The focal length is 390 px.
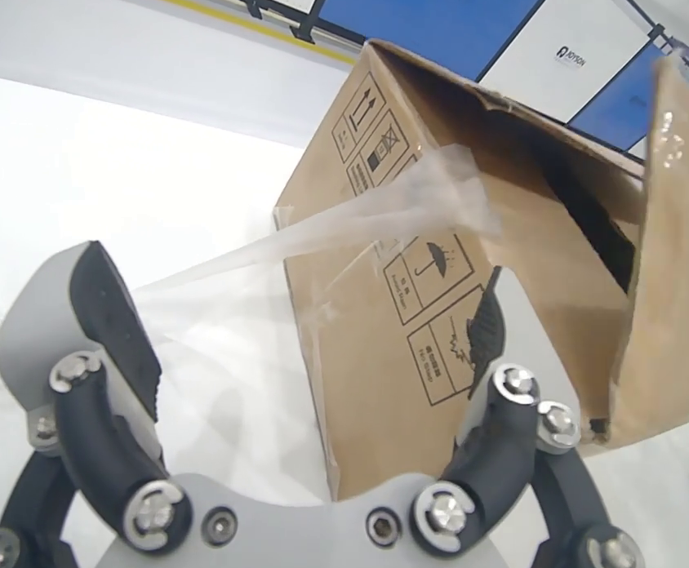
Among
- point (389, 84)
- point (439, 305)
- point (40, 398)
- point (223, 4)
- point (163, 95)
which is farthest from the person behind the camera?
point (223, 4)

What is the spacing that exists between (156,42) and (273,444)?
1.814m

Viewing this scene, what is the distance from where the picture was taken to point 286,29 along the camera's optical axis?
215.1 cm

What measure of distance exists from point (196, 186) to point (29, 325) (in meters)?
0.262

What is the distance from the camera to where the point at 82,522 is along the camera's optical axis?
0.563 ft

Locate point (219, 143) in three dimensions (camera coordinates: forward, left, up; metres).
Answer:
(0.354, 0.119, 0.135)

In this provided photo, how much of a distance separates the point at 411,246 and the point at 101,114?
0.955 ft

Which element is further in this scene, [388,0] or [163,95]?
[388,0]

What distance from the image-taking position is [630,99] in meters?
3.824

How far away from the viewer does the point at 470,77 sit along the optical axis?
2.953 m

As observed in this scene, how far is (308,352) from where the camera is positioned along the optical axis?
268mm

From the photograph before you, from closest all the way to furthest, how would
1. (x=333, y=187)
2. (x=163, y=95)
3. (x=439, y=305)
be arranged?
(x=439, y=305) < (x=333, y=187) < (x=163, y=95)

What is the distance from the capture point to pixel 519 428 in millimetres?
79

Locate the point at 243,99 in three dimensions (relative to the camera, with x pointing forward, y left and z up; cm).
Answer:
(156.7, 42.4, 78.5)

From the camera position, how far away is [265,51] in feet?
6.162

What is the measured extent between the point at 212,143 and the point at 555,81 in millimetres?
3836

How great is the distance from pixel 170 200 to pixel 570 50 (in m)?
3.751

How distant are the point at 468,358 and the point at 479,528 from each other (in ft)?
0.325

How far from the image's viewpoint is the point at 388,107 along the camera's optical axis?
21.3cm

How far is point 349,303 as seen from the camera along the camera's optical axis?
23.3cm

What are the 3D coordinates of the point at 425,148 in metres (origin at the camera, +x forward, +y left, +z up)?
(0.189, -0.039, 0.065)

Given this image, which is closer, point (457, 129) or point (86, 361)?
point (86, 361)

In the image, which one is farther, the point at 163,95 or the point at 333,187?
the point at 163,95
